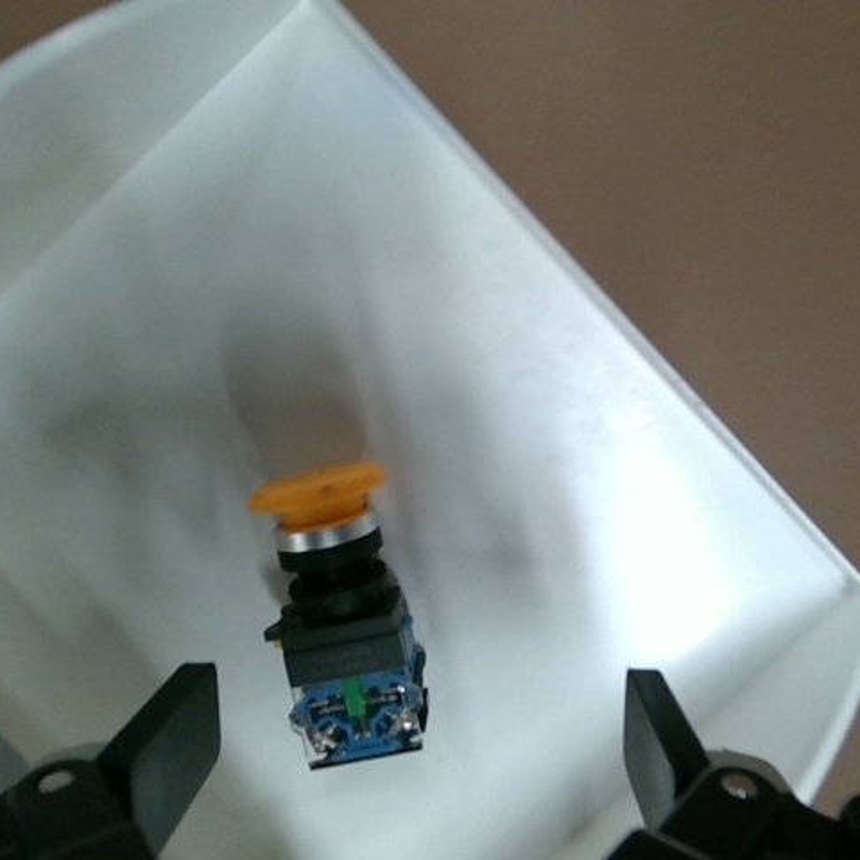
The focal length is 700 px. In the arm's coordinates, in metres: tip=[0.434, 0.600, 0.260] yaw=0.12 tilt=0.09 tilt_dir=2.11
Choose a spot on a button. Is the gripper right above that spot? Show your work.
Button: at (335, 611)
Going straight down, the gripper lands at: (442, 626)
Gap right in the picture ≈ -0.026 m
Gap up in the picture ≈ 0.013 m
Picture right, in the arm's axes = (cos(yaw), sin(yaw)) = (cos(0.12), sin(0.12)) = (0.993, 0.120)
Picture up, in the arm's axes = (-sin(yaw), cos(yaw)) = (-0.120, 0.993)
Move = gap right × picture right + gap up × picture up = -0.026 × (0.993, 0.120) + 0.013 × (-0.120, 0.993) = (-0.027, 0.010) m
New position = tip + move = (0.434, 0.600) + (-0.027, 0.010) = (0.407, 0.610) m
Distance to move = √((-0.027)² + 0.010²) = 0.029 m
Lined up (within 0.02 m)? 0.029 ≥ 0.02, so no
